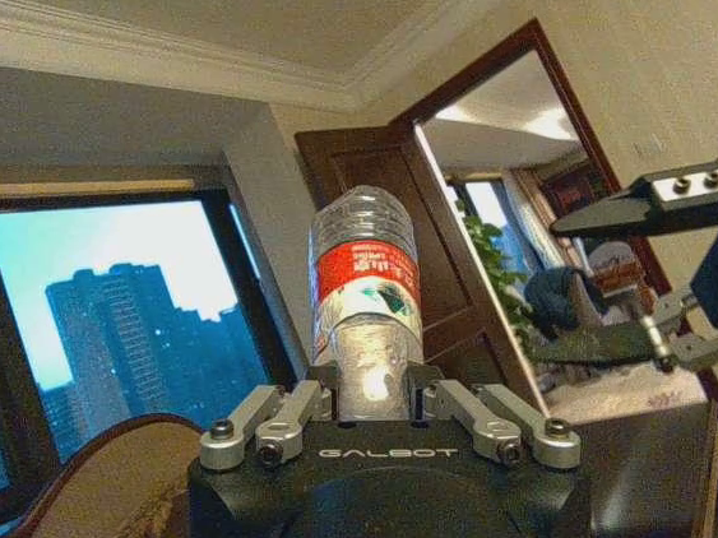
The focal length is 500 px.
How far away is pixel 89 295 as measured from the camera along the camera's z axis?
2.07 meters

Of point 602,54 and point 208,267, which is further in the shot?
point 208,267

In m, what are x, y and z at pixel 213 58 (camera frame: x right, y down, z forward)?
(-0.607, -0.880, 2.055)

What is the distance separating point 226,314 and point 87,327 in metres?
0.65

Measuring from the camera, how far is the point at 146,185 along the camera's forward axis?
8.034 feet

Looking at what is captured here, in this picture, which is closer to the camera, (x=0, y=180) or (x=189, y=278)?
(x=0, y=180)

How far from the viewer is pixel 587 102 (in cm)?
212.3

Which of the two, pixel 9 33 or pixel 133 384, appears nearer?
pixel 9 33

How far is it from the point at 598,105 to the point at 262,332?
1847 mm

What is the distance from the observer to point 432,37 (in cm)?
241.7

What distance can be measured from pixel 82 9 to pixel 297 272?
1.27 metres

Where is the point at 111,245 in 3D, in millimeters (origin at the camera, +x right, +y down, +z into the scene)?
(-1101, -106, 2195)

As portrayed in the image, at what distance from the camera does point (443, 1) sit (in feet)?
7.63

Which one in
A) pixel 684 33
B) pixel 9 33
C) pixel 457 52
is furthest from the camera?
pixel 457 52

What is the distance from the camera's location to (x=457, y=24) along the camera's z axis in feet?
7.67

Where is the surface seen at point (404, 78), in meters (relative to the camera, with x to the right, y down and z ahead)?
(0.231, -0.973, 2.549)

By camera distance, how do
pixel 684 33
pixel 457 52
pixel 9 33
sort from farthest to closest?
1. pixel 457 52
2. pixel 684 33
3. pixel 9 33

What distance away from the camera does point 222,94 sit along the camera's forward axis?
2.04 meters

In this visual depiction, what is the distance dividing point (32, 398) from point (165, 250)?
0.87m

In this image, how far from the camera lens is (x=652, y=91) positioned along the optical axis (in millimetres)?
1994

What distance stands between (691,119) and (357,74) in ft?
5.10

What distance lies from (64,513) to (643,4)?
8.320 feet

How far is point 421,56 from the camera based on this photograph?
247.6cm
